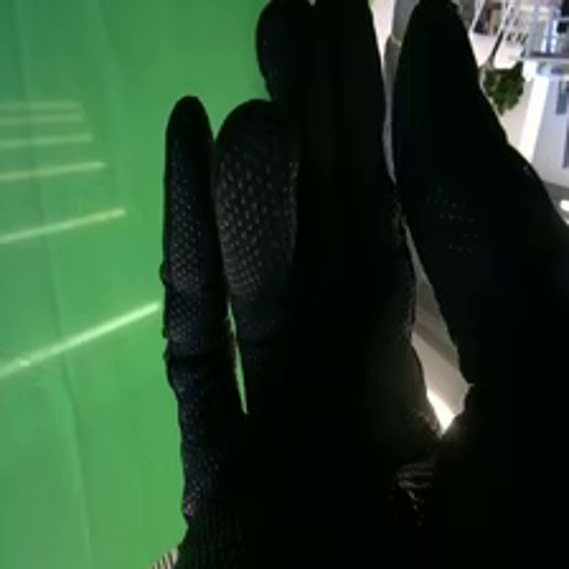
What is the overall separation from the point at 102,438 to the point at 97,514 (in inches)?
4.78

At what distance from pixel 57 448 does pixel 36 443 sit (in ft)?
0.13

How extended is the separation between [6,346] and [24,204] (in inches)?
6.90

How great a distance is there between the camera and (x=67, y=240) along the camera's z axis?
620 mm

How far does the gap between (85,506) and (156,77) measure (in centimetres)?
61.7

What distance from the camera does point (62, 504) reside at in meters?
0.69

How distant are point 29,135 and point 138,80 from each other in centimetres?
21.7

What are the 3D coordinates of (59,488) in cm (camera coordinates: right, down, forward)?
(-54.6, 28.0, 68.3)

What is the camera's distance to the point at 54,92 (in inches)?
22.97

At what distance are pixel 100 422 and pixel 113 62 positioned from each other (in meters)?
0.48

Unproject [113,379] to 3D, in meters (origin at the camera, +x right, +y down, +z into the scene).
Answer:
(-0.424, 0.134, 0.693)

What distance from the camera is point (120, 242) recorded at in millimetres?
666

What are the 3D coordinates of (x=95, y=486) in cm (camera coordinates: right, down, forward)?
(-48.1, 28.8, 71.2)

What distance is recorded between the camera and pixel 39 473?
66.1cm

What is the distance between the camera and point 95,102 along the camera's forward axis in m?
0.61

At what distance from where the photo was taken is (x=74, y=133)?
1.991ft

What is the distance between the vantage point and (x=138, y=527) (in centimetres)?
77.1

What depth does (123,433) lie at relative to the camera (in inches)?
28.56
